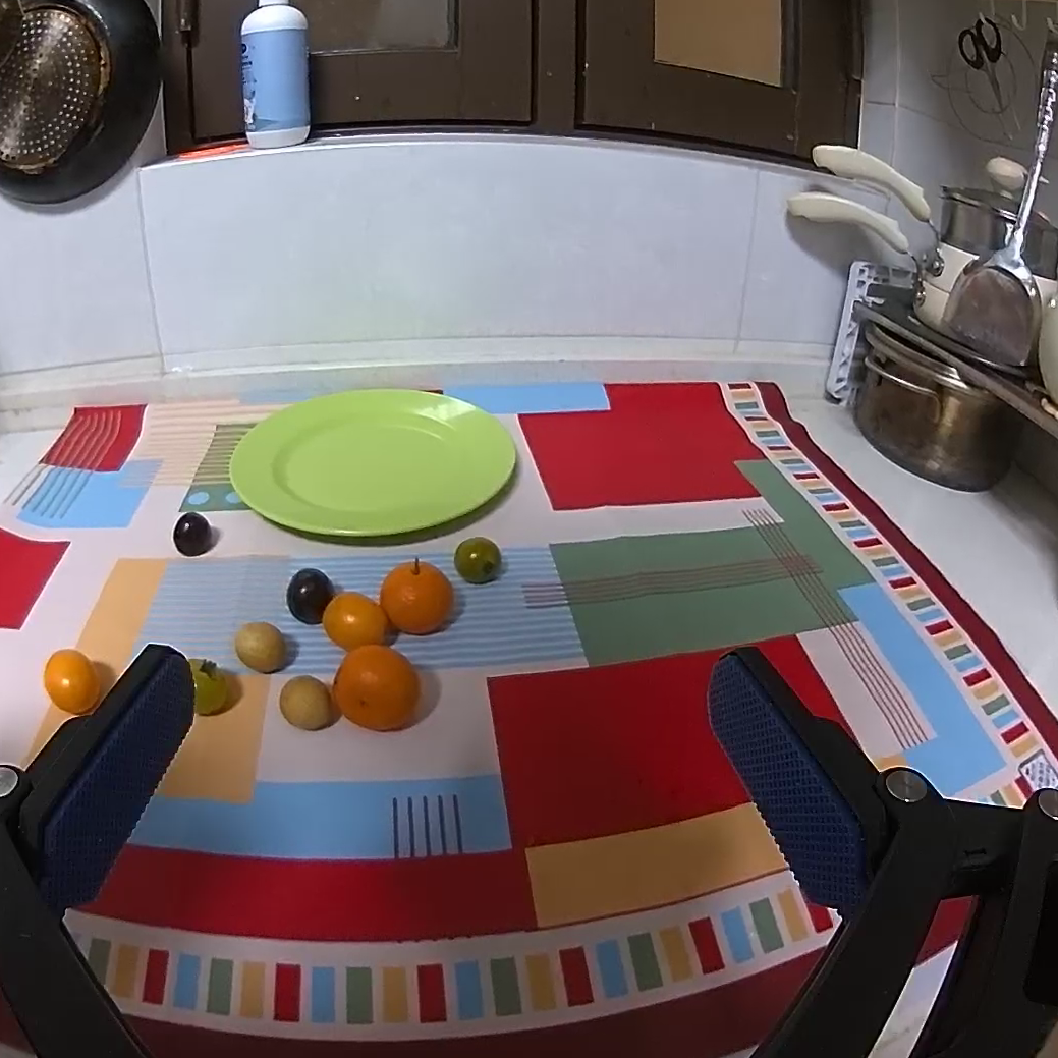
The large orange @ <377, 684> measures 1.5 inches across.
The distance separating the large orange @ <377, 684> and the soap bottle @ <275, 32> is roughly 19.8 inches.
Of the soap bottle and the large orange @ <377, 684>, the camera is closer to the large orange.
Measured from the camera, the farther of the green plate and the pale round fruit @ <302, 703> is the green plate.
